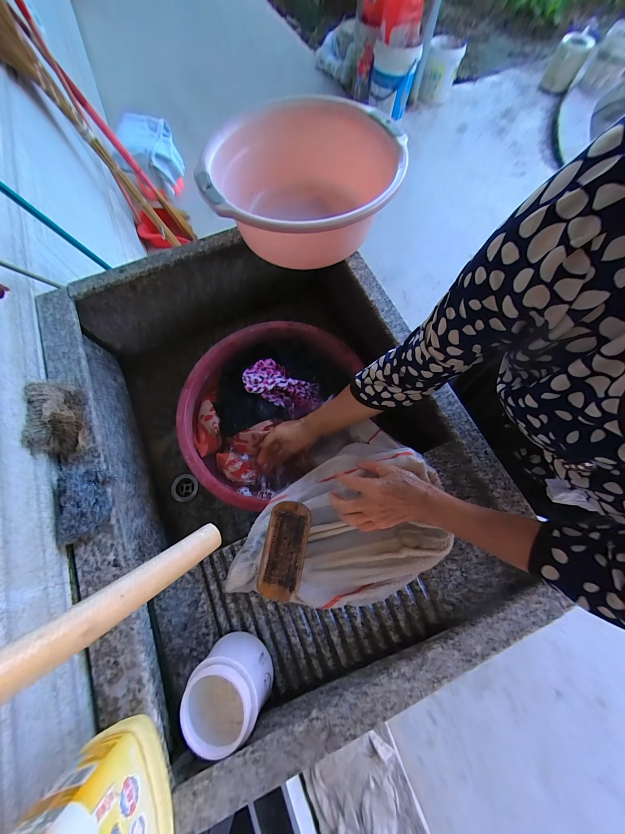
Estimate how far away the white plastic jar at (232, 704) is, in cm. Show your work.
Edges: (252, 635), (197, 756)
True size: about 17.4 cm
Size in the image = sqrt((252 - 197)^2 + (756 - 635)^2) = 133 px
Focal length: about 270 px
Depth = focal length * true size / size in the image = 270 * 17.4 / 133 = 35.3 cm
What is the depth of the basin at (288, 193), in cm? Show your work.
Edges: (195, 174), (406, 174)
True size: about 37.1 cm
Size in the image = 406 - 195 = 211 px
Depth = focal length * true size / size in the image = 270 * 37.1 / 211 = 47.5 cm
